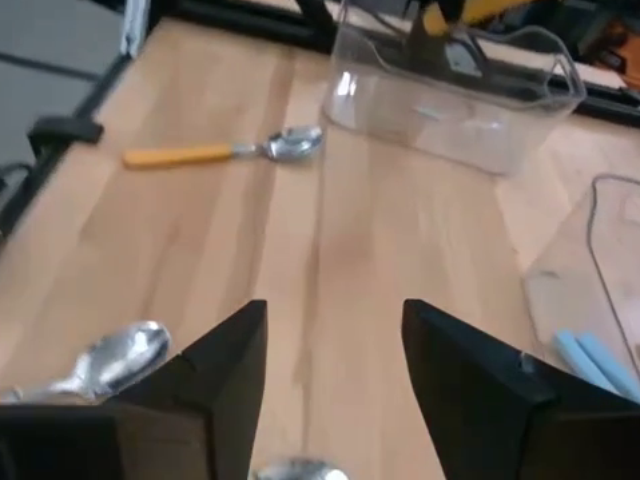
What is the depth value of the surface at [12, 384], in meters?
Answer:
approx. 0.239 m
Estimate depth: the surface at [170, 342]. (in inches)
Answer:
approx. 10.8 in
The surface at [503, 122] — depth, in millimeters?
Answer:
approx. 445 mm
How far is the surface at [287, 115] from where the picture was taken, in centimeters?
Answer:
approx. 47.1 cm
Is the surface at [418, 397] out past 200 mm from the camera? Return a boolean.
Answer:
false
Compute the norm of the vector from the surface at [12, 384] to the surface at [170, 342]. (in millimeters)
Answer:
approx. 91 mm
